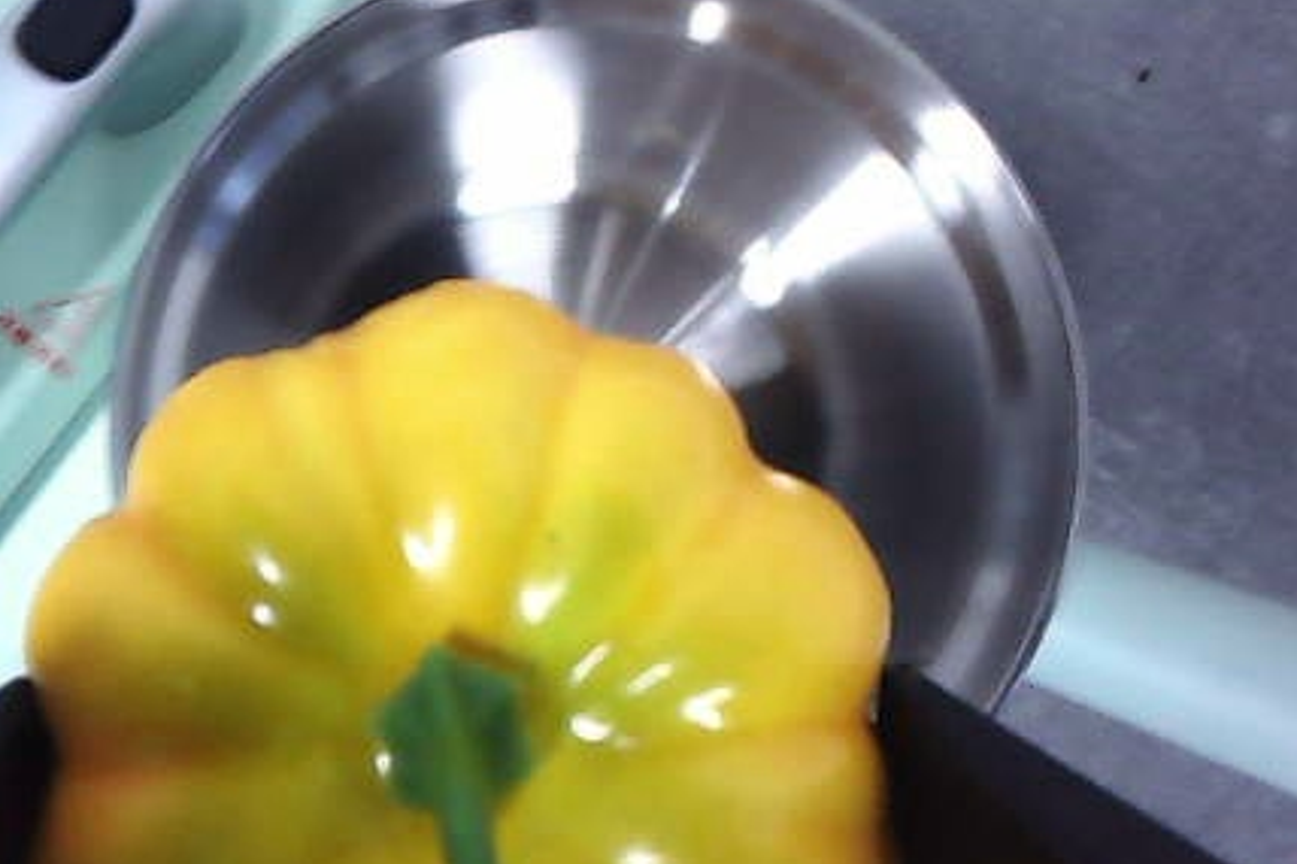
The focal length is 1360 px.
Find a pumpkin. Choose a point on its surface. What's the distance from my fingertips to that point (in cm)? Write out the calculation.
Where the fingertips would meet: pixel (468, 720), depth ≈ 12.3 cm
Pumpkin: pixel (465, 716), depth ≈ 10.2 cm
Forward = object depth − fingertip depth = 10.2 − 12.3 = -2.1 cm
Right of the fingertips ≈ 0.0 cm
Down from the fingertips ≈ -0.5 cm
Total distance = √(forward² + right² + down²) = √((-2.1)² + 0.0² + (-0.5)²) = 2.2 cm
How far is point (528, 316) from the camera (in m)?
0.117
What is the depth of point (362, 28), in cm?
21.9
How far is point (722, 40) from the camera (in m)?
0.223
